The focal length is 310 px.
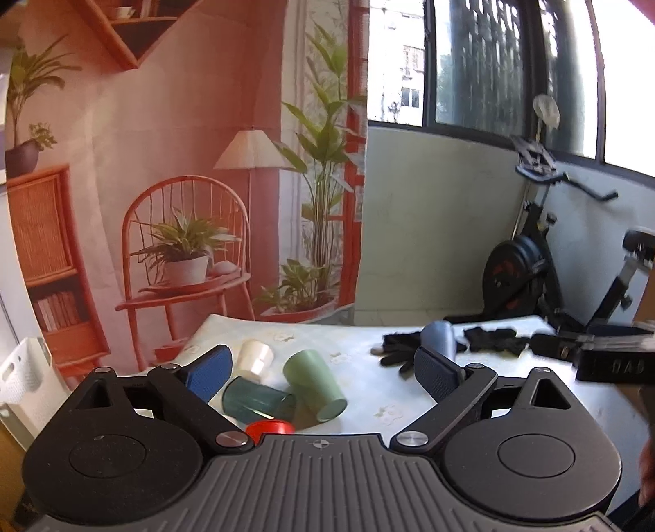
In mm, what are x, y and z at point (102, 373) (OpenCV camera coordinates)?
(-74, 33, 80)

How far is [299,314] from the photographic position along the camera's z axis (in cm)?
118.2

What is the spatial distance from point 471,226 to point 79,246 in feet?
5.626

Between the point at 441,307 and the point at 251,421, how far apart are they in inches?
60.17

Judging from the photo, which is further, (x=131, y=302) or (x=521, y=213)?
(x=521, y=213)

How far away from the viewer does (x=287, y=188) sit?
97.4 centimetres

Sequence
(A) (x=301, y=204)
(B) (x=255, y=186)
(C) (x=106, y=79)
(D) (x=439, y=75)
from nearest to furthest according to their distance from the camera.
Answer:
1. (C) (x=106, y=79)
2. (B) (x=255, y=186)
3. (A) (x=301, y=204)
4. (D) (x=439, y=75)

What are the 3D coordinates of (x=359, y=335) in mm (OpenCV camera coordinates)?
(77, 124, 642)

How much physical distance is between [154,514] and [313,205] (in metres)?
1.062

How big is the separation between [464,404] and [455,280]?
171.9cm

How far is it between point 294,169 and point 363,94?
419 mm

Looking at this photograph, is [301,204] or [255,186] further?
[301,204]

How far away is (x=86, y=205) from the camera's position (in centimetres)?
60.2

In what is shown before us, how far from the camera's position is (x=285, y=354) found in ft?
1.884

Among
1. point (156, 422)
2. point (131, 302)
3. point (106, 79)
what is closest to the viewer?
point (156, 422)

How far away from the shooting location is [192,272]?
0.869 m

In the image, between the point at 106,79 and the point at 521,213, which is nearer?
the point at 106,79

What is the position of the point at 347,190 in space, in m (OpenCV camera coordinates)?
(0.092, -0.326, 1.122)

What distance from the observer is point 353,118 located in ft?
3.352

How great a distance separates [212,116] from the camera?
28.83 inches

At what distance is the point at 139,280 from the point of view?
77.0 centimetres

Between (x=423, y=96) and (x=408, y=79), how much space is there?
12.4 cm

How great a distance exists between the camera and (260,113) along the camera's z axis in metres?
0.816
